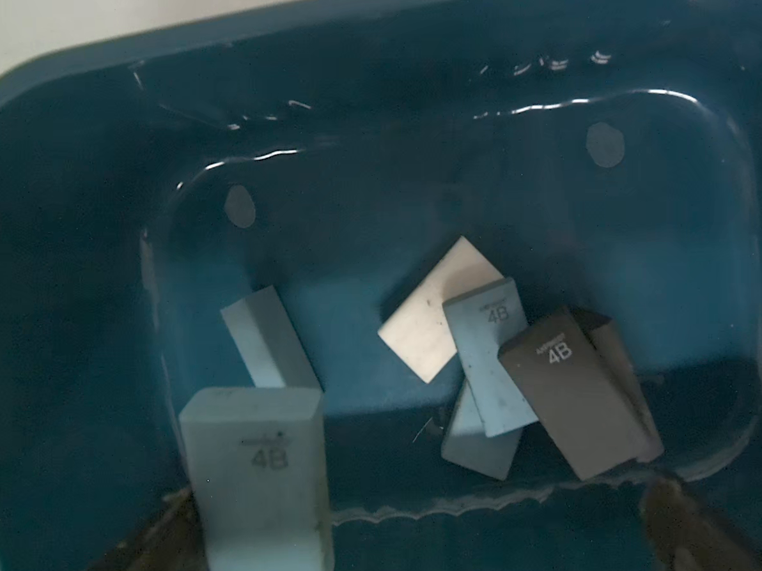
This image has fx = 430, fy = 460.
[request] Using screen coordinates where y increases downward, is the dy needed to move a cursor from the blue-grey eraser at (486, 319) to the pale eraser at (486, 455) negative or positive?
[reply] positive
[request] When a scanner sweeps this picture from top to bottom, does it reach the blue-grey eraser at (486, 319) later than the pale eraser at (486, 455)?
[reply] no
